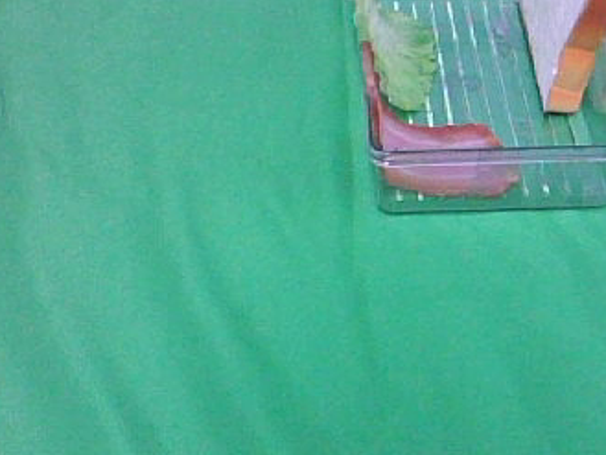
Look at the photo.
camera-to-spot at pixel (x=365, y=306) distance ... 0.427 metres.
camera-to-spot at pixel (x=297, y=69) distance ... 0.530 metres.
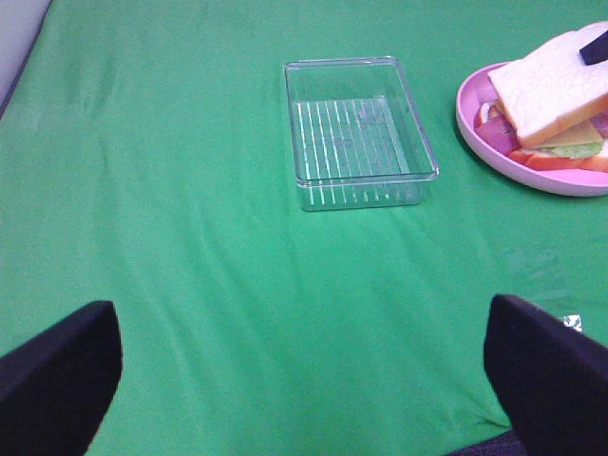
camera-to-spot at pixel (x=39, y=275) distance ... 0.414 metres.
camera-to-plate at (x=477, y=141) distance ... 0.490 metres.
